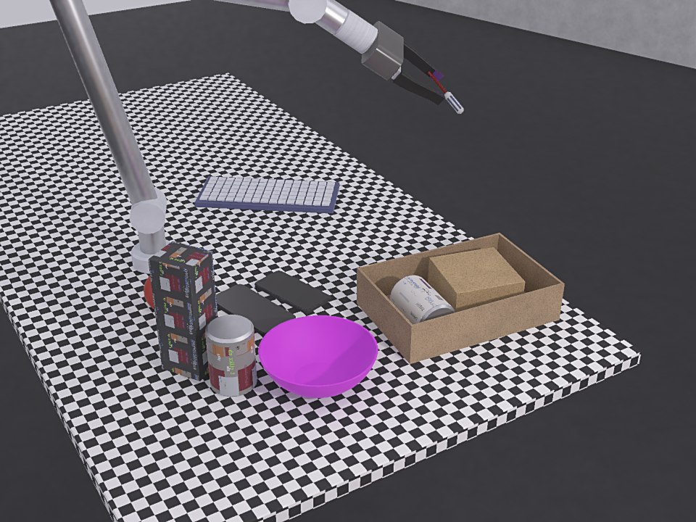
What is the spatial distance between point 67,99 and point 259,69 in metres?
0.99

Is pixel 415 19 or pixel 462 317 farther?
pixel 415 19

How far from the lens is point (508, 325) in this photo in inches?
61.19

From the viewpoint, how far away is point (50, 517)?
2070mm

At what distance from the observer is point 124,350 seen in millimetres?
1524

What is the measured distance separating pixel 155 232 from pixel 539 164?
233.9 cm

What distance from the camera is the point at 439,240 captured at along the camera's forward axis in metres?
1.85

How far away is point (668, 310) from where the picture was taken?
2.80 m

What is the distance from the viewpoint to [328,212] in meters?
1.94

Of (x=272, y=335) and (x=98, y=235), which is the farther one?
(x=98, y=235)

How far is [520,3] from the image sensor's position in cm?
528.1

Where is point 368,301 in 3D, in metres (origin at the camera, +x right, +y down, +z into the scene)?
(0.036, 0.070, 1.595)

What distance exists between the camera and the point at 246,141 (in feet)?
7.47

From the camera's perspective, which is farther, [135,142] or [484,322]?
[135,142]

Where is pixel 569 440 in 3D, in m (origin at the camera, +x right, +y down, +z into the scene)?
(0.558, 0.452, 2.295)

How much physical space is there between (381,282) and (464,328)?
203mm

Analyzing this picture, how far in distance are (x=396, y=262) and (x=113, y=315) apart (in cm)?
51.3
